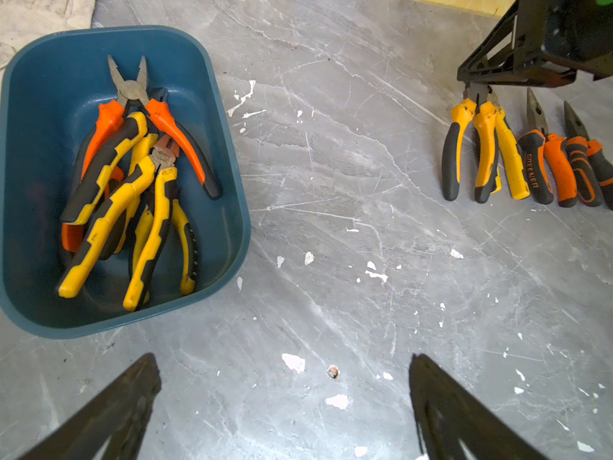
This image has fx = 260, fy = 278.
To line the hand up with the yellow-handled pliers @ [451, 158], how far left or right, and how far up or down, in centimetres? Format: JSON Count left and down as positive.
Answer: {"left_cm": -20.0, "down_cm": -1.4}
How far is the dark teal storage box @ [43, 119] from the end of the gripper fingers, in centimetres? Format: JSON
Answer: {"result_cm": 28.8}
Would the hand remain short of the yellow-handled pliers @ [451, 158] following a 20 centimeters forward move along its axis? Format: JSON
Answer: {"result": true}
